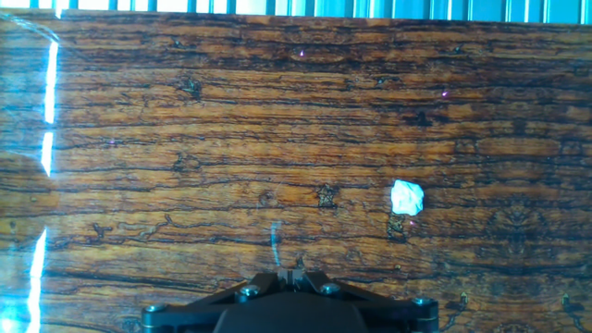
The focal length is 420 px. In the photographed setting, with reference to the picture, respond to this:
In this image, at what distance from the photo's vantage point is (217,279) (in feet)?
1.401

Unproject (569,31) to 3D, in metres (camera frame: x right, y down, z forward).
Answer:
(0.278, -0.134, 0.430)

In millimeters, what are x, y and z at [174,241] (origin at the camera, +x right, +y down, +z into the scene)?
(-127, 81, 427)

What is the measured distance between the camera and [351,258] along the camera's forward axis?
42.8 centimetres

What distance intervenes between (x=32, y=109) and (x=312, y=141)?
285 mm

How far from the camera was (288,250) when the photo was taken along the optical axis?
0.428m

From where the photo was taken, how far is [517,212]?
43.0cm

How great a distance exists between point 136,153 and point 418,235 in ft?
0.984

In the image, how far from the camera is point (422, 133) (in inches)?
16.88

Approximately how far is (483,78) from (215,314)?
398 millimetres

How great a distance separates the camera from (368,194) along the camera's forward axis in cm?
42.8

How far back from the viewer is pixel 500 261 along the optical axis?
430 mm

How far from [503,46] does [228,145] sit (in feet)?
0.982

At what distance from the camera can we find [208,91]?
0.427 metres

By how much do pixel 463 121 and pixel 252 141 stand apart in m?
0.218

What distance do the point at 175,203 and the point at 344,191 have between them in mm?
173

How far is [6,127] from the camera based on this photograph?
42.5 cm

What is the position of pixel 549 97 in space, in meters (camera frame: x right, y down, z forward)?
(0.257, -0.067, 0.430)
